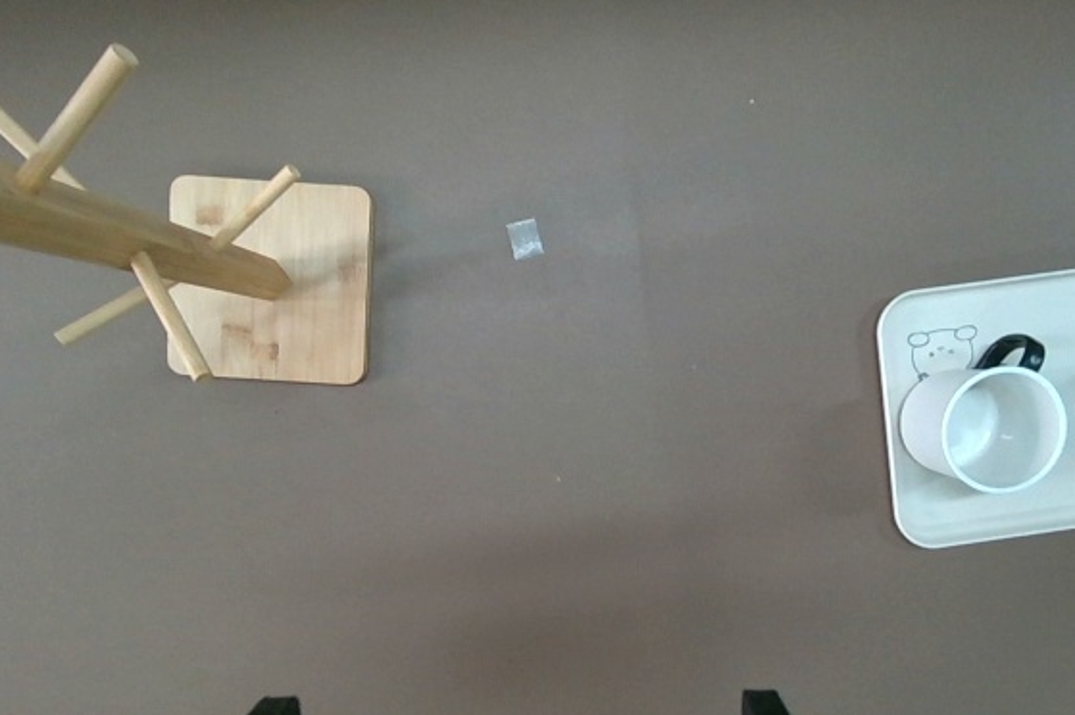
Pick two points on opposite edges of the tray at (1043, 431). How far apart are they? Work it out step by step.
Real size ≈ 21.9 cm
Endpoints: (1023, 277), (1057, 529)
Size in pixels = sqrt((1057 - 1023)^2 + (529 - 277)^2) = 254 px
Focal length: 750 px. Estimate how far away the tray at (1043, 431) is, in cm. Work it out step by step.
Depth = focal length * real size / size in pixels = 750 * 21.9 / 254 = 64.7 cm
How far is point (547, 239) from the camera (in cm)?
61.2
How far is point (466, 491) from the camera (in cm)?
62.8
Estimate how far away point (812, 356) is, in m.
0.625
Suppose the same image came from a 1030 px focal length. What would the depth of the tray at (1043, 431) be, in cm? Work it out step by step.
Depth = focal length * real size / size in pixels = 1030 * 21.9 / 254 = 88.8 cm
